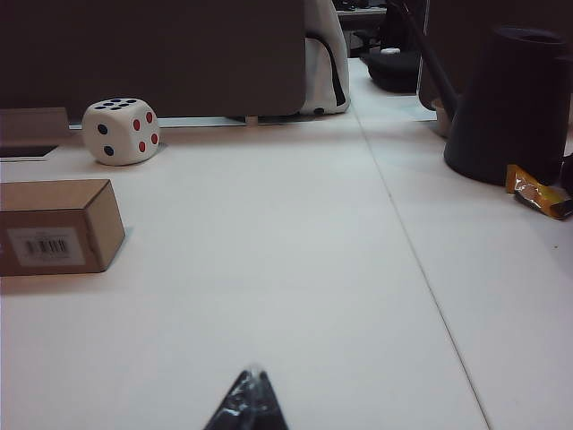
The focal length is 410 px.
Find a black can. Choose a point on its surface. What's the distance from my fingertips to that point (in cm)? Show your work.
Where the fingertips would meet: at (253, 372), depth ≈ 9.6 cm
Black can: at (510, 98), depth ≈ 47.6 cm
Ahead = object depth - fingertip depth = 47.6 - 9.6 = 38.0 cm
Right of the fingertips ≈ 26.4 cm
Down from the fingertips ≈ -17.0 cm
Total distance = √(ahead² + right² + down²) = √(38.0² + 26.4² + (-17.0)²) = 49.3 cm
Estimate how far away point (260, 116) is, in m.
0.80
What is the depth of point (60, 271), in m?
0.38
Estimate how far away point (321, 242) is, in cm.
41.3
